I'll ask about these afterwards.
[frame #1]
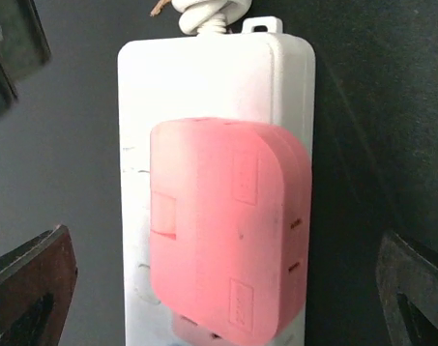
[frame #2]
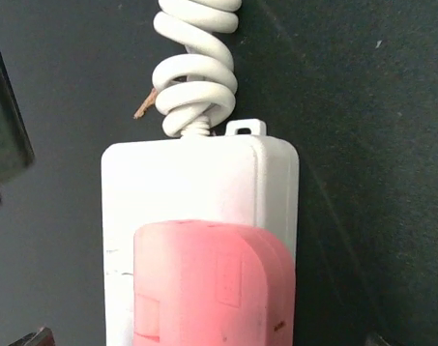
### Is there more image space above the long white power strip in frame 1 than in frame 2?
no

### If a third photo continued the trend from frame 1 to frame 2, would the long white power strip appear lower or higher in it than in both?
lower

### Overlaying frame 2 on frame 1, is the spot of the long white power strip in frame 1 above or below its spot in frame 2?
above

